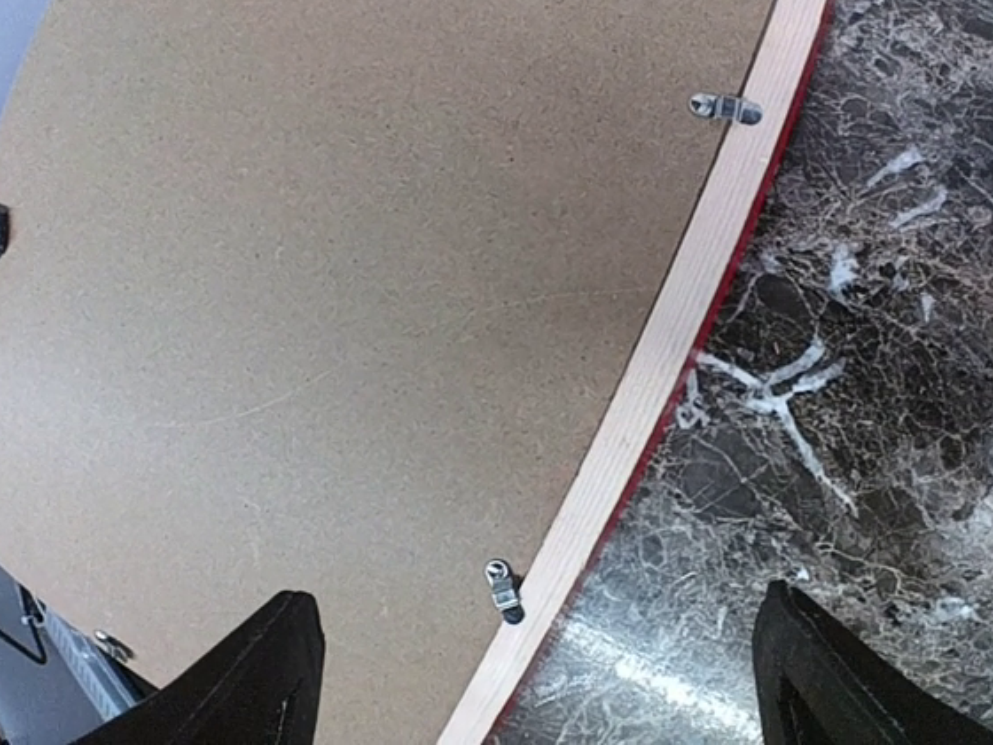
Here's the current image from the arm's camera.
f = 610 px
What's the along-axis gap between the gripper tips and the metal clip @ (502,580)?
(A) 4.0 cm
(B) 7.5 cm
B
State the lateral offset of the metal clip @ (502,580) with respect to the gripper tips. Give it in centimeters.
1.2 cm to the left.
